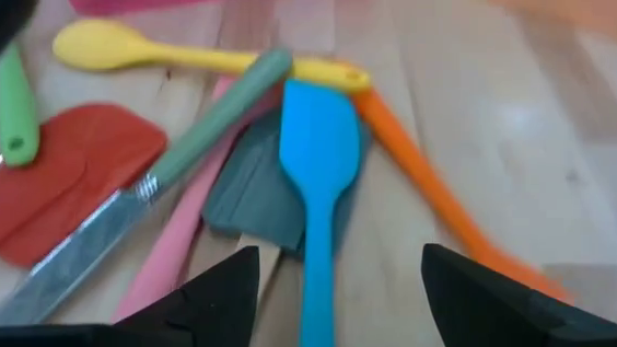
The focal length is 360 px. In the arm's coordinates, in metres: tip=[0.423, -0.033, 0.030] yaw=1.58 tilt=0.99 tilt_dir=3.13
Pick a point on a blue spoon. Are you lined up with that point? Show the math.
Blue spoon: at (319, 135)
Going straight down, the gripper lands at: (338, 301)
Gap right in the image ~ -0.006 m
Gap up in the image ~ 0.078 m
Image right, in the arm's axes = (cos(yaw), sin(yaw)) = (cos(1.58), sin(1.58)) = (-0.009, 1.000)
Image up, in the arm's axes = (-sin(yaw), cos(yaw)) = (-1.000, -0.009)
Move = gap right * image right + gap up * image up = -0.006 * (-0.009, 1.000) + 0.078 * (-1.000, -0.009) = (-0.078, -0.007) m
New position = tip + move = (0.423, -0.033) + (-0.078, -0.007) = (0.345, -0.040) m
Distance to move = sqrt((-0.078)**2 + (-0.007)**2) = 0.078 m
Lined up (within 0.02 m)? 0.078 >= 0.02, so no
